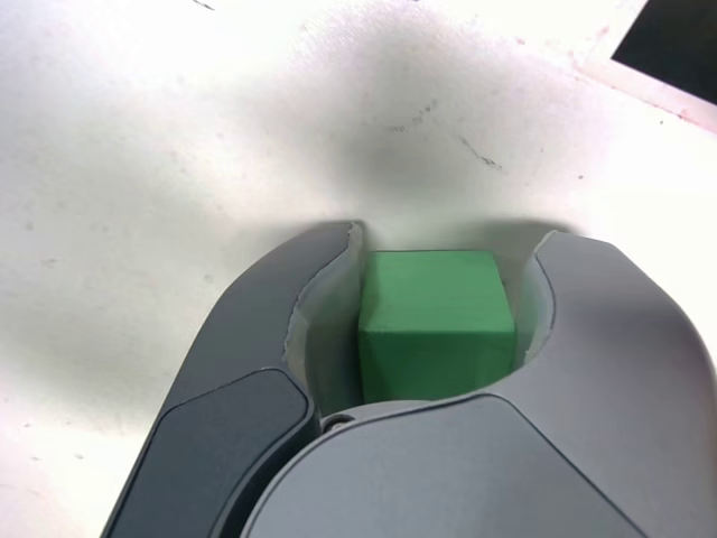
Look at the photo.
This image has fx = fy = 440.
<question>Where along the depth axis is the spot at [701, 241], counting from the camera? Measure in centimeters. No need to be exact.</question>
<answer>13 cm.</answer>
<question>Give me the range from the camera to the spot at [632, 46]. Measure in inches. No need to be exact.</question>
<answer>Depth: 4 in.</answer>
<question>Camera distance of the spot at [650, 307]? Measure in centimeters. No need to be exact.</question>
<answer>The spot at [650, 307] sits about 7 cm away.</answer>
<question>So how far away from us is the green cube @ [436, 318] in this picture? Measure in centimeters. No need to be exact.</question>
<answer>It's roughly 11 cm from the lens.</answer>
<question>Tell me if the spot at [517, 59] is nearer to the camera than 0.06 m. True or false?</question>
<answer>false</answer>
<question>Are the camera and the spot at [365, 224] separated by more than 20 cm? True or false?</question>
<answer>false</answer>
